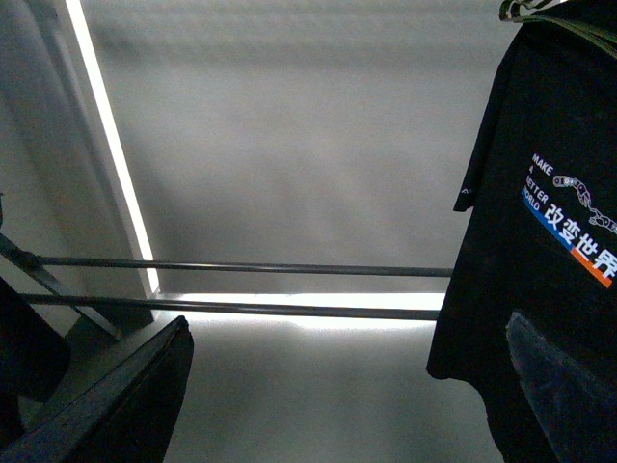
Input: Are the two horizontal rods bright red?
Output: No, they're dark.
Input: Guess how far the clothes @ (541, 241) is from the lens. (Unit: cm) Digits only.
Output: 59.1
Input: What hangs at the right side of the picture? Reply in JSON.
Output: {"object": "black cloth item with printing"}
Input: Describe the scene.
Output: A plain grey space is crossed by two dark horizontal rods, with bright strips of light along the back and left. A dark fabric item with printed writing is on the right, and dark gripper fingers reach in from the lower corners.
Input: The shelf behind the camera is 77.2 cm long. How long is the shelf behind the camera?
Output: 77.2 cm
